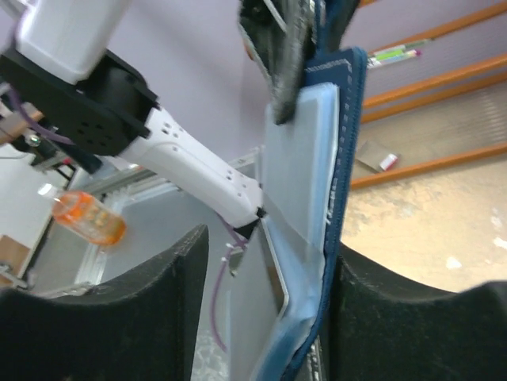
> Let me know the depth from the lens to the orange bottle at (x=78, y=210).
69.8 centimeters
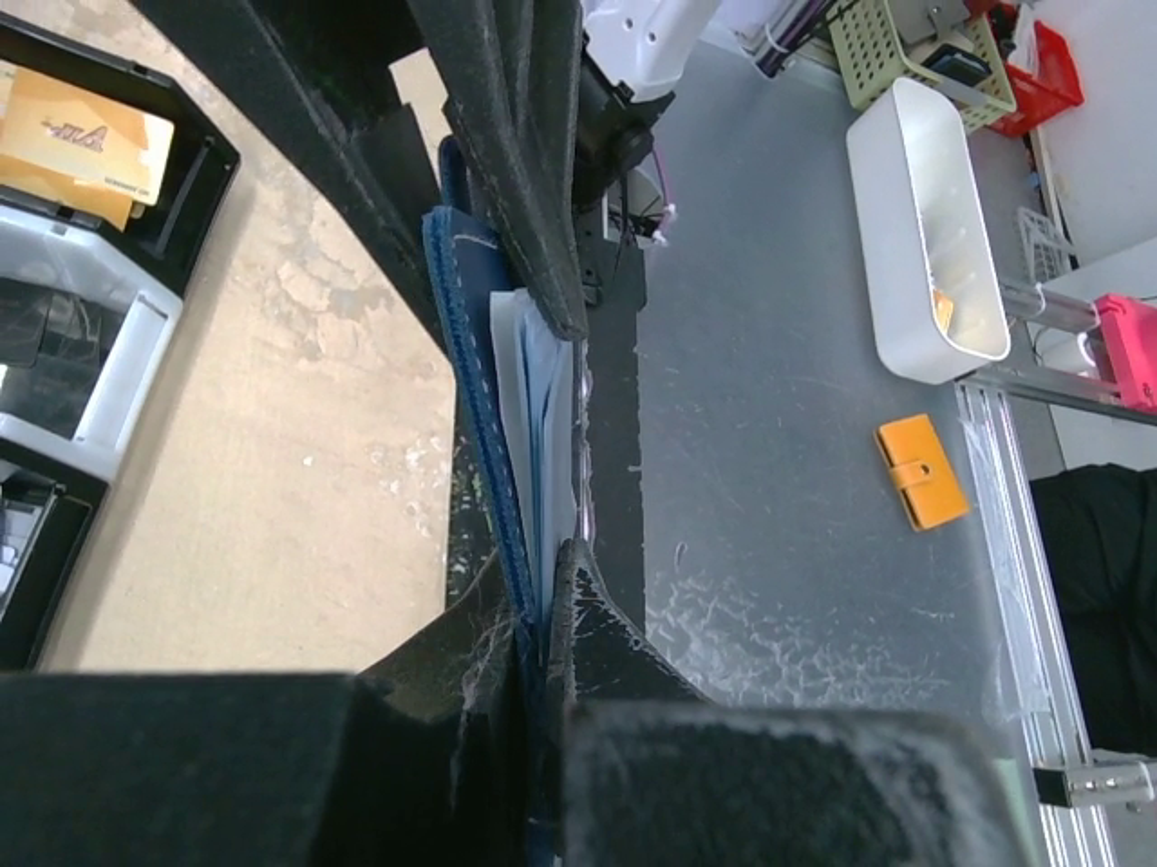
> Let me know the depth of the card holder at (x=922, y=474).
66.6 centimeters
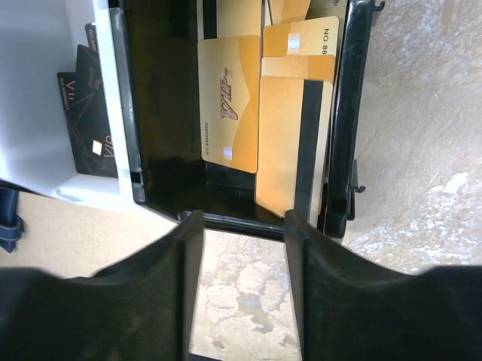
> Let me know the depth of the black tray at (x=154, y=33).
16.1 centimeters
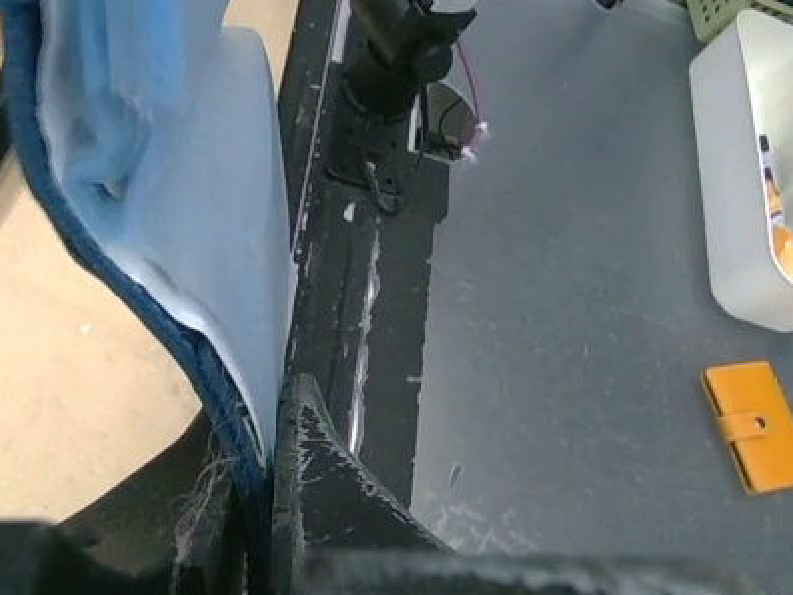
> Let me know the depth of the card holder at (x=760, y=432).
64.1 centimeters
